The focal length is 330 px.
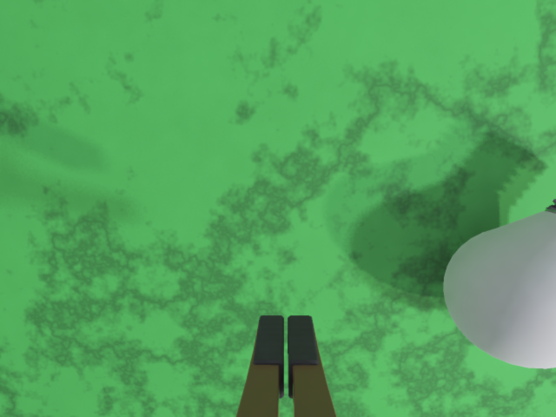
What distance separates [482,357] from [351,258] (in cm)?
8.9

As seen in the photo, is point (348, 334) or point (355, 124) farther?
point (348, 334)

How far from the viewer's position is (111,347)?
17.6 centimetres

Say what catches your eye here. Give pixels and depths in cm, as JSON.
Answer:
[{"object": "bulb", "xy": [508, 290], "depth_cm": 11.5}]

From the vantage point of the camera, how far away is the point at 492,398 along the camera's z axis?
177mm

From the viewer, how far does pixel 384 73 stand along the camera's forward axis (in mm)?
144

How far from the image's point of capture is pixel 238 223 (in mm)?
160

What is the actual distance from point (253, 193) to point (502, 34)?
0.127 meters

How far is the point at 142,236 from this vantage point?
16.2 cm

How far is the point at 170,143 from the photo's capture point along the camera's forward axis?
15.2 cm

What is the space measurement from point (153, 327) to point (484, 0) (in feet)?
0.707

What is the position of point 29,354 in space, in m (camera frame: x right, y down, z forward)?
(-0.134, 0.078, 0.177)

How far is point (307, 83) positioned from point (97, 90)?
9.4 centimetres

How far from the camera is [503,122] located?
147mm

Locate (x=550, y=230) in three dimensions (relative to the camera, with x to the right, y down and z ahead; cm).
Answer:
(10.0, 0.8, 12.1)

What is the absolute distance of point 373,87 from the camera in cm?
14.5

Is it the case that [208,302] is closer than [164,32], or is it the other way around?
[164,32]
